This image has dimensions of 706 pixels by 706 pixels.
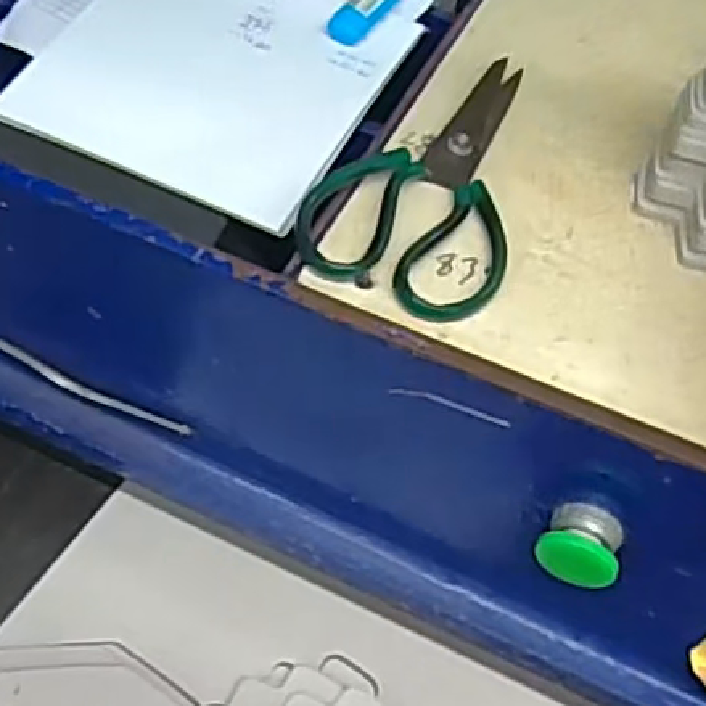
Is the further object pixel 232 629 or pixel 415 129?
pixel 232 629

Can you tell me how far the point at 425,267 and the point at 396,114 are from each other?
12.1cm

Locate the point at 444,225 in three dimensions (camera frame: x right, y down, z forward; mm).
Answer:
(47, -66, 488)

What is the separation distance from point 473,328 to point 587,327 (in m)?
0.057

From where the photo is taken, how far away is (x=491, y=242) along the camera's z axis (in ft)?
1.581

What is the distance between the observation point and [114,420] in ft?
1.969

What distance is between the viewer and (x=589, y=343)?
1.494 ft

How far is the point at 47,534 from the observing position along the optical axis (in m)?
0.670

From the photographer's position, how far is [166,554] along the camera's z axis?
2.204 ft

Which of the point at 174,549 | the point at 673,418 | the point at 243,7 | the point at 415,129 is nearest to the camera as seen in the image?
the point at 673,418

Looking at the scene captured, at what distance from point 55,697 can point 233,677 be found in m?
0.117

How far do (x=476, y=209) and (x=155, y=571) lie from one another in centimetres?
35.4

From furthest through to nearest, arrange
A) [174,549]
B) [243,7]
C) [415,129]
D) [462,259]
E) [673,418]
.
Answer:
1. [174,549]
2. [243,7]
3. [415,129]
4. [462,259]
5. [673,418]

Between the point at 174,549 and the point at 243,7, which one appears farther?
the point at 174,549

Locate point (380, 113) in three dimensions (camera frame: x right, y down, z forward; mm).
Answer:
(16, -140, 552)

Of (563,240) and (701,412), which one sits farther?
(563,240)

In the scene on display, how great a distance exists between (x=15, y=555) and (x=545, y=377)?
0.419m

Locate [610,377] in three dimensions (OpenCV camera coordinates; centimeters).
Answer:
(11.9, 1.1, 44.3)

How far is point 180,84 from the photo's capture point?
1.838ft

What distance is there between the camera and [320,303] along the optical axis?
1.457ft

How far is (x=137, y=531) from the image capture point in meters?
0.678

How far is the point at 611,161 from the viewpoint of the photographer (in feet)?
1.762

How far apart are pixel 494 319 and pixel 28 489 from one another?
41.1 centimetres
